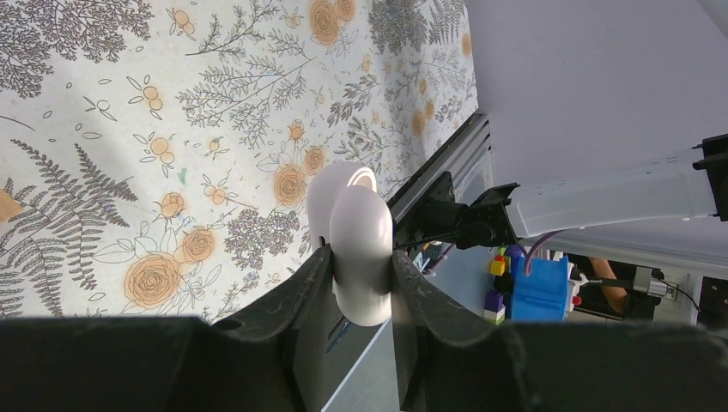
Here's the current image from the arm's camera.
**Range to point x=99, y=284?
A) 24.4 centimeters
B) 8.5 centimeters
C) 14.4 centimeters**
A

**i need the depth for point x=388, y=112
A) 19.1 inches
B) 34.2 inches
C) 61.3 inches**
A

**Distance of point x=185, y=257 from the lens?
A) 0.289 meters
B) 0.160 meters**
A

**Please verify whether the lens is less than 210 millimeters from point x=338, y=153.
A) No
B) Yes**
A

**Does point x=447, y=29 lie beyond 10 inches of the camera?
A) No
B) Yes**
B

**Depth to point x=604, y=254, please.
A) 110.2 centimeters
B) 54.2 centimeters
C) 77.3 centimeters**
C

